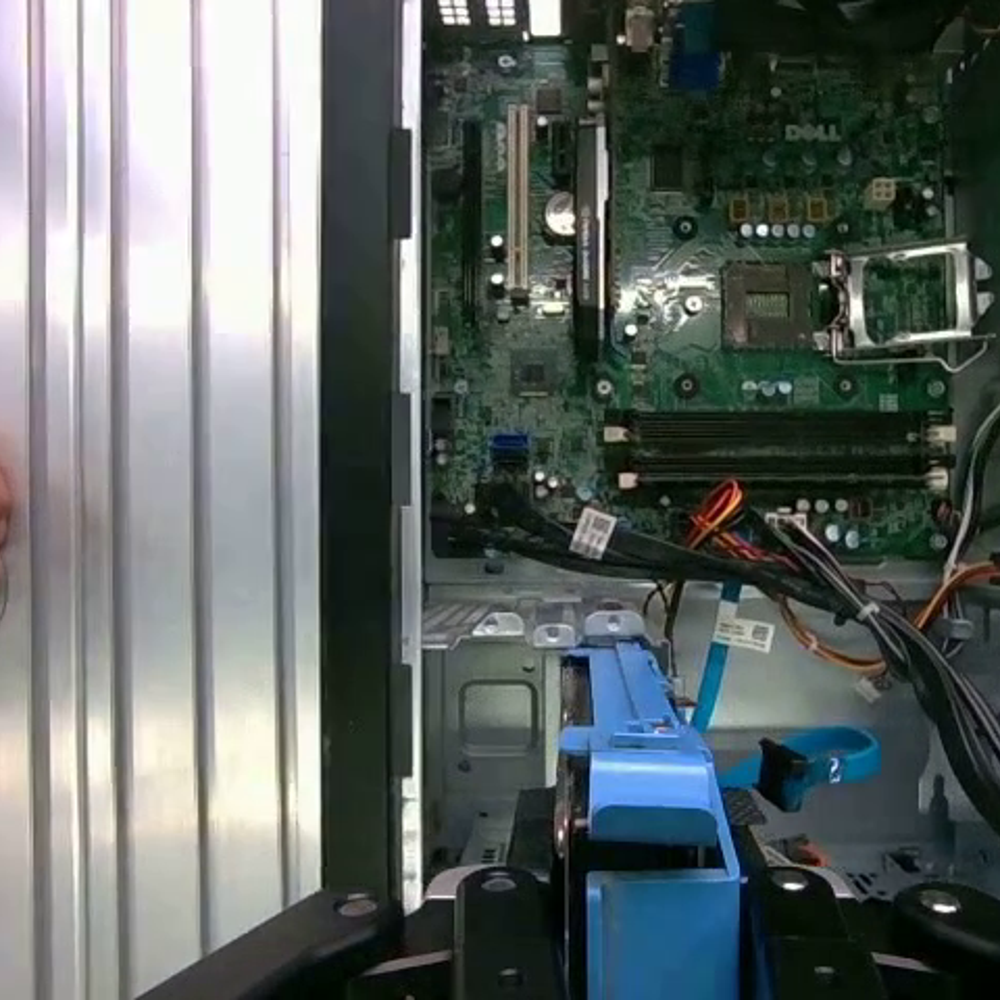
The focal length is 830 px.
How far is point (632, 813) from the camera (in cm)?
11.5
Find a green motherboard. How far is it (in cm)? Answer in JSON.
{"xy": [763, 165], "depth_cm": 38.9}
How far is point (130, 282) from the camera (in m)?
0.40
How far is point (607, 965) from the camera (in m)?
0.11
